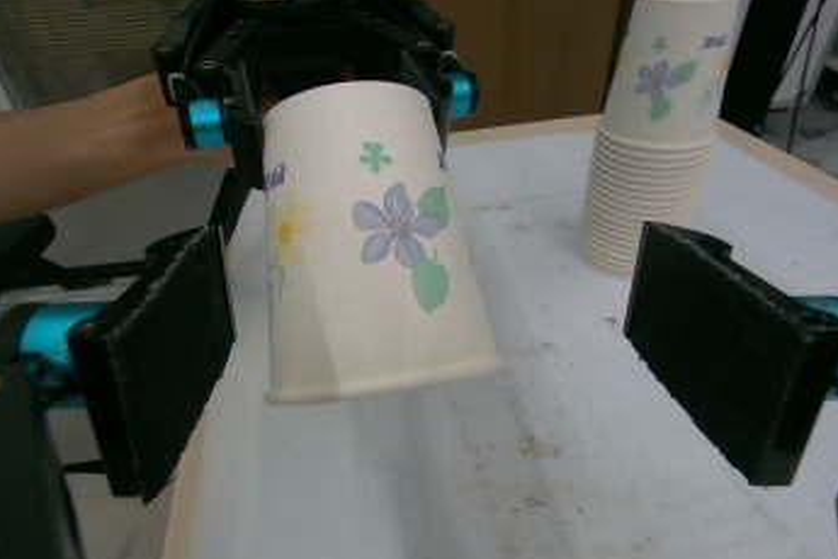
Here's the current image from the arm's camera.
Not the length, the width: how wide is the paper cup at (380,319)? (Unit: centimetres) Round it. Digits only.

6

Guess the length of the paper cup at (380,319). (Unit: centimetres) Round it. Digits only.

8

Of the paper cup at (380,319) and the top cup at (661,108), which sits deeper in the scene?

top cup

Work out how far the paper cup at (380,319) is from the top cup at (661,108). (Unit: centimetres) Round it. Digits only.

28

